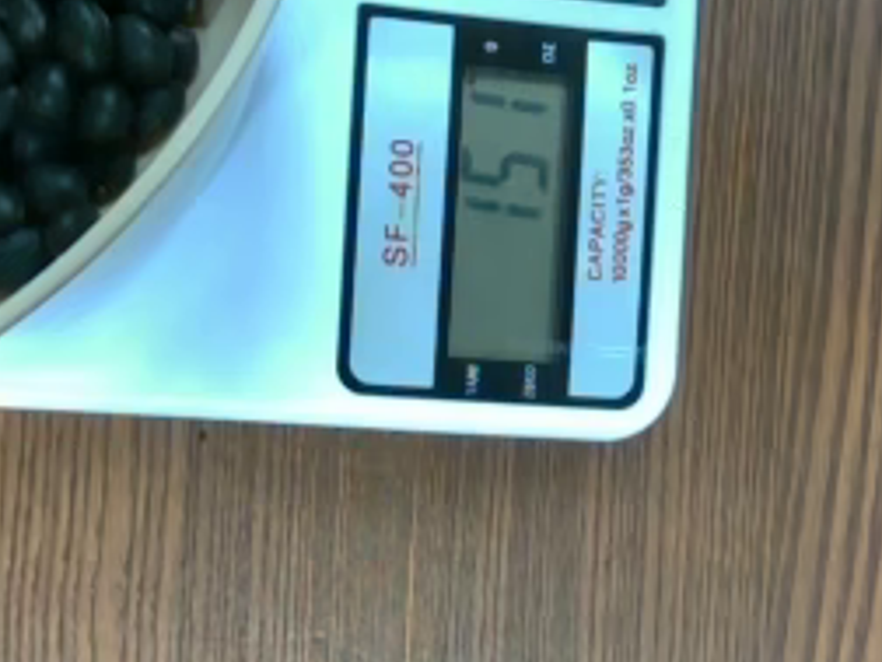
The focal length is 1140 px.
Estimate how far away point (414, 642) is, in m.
0.221
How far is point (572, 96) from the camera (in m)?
0.203
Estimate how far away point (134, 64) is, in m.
0.166
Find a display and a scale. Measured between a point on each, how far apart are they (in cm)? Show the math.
Display: at (509, 183), depth ~ 20.2 cm
Scale: at (414, 267), depth ~ 20.0 cm
Gap in the image plane ~ 2.3 cm
Depth gap = 20.2 - 20.0 = 0.2 cm
Total distance = sqrt(gap in the image plane**2 + depth gap**2) = sqrt(2.3**2 + 0.2**2) = 2.3 cm
